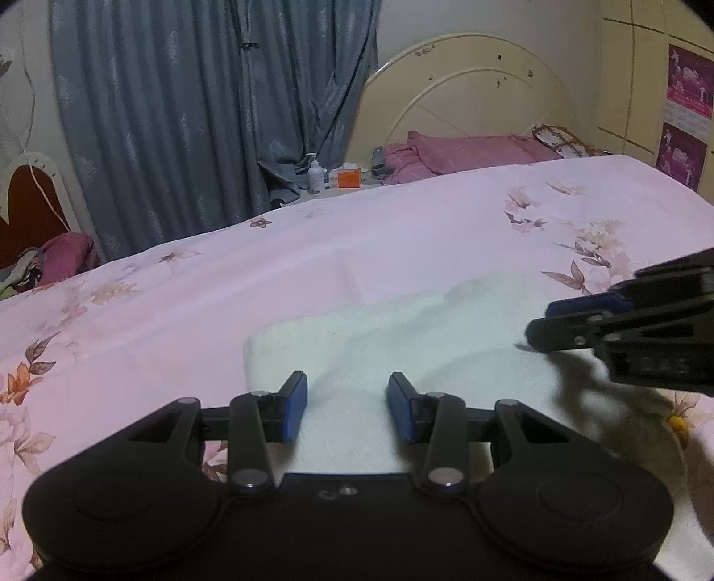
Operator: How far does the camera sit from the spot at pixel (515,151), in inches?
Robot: 55.3 inches
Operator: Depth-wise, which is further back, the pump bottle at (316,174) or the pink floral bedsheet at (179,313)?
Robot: the pump bottle
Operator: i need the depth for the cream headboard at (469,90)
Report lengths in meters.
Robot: 1.342 meters
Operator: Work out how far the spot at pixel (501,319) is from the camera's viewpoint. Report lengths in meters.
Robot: 0.188 meters
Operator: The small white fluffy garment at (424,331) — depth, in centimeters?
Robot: 18.8 centimeters
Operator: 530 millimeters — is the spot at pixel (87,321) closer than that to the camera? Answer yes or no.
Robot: yes
